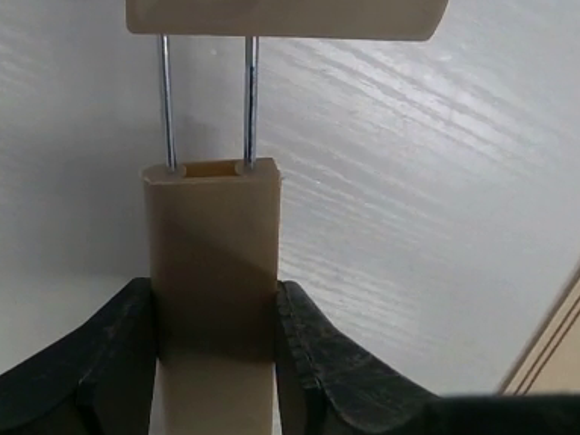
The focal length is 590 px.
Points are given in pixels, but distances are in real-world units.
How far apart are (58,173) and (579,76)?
14.2 cm

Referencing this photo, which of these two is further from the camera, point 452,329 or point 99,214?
point 452,329

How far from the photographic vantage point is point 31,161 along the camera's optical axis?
13.6 cm

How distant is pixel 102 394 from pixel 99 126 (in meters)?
0.07

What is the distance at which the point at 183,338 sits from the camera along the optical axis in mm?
136

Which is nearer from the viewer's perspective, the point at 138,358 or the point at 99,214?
the point at 138,358

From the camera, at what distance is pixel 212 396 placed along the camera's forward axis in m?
0.14

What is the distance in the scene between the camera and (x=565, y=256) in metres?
0.19

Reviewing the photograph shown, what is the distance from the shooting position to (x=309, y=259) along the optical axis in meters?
0.17

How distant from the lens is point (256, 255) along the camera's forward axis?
12.9cm

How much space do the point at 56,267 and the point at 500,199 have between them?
0.13 meters

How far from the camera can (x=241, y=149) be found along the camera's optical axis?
0.15 m

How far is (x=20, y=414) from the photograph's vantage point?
0.218 ft

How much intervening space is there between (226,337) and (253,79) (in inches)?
2.33

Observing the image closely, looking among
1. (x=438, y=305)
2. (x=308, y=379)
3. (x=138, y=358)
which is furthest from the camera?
(x=438, y=305)

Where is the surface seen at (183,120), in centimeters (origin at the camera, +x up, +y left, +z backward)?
(2.4, 2.6, -14.3)

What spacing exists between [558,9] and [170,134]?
10.7cm

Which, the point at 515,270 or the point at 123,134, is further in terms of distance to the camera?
the point at 515,270

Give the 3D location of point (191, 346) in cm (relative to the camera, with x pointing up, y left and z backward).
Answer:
(-3.0, 2.3, -13.7)

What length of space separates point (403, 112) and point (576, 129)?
5.5 cm

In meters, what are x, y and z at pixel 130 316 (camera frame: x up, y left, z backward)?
(-0.019, 0.031, -0.114)

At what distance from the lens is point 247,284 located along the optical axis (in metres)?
0.13

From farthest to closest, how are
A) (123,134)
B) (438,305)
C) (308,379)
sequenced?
(438,305) > (123,134) > (308,379)
